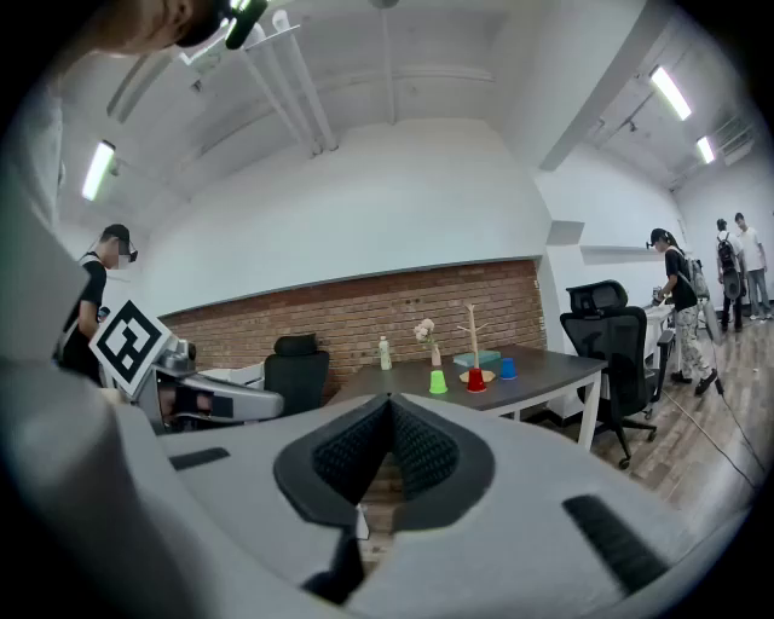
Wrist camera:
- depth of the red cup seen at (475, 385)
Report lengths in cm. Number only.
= 62.2
